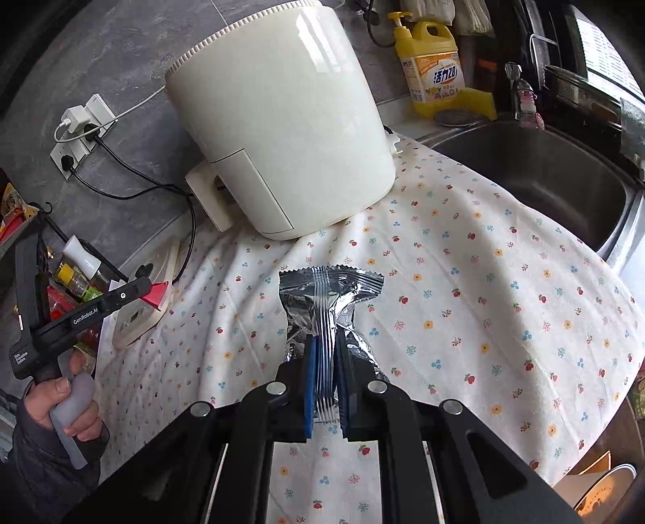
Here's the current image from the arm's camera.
Which one's further back, the spot at (140, 227) or the silver foil packet at (323, 294)? -> The spot at (140, 227)
Quick one: depth of the spot at (471, 421)? -> 54 mm
the depth at the spot at (152, 200)? -> 406 mm
In this picture, how far from the camera is the spot at (265, 120)? -> 185 mm
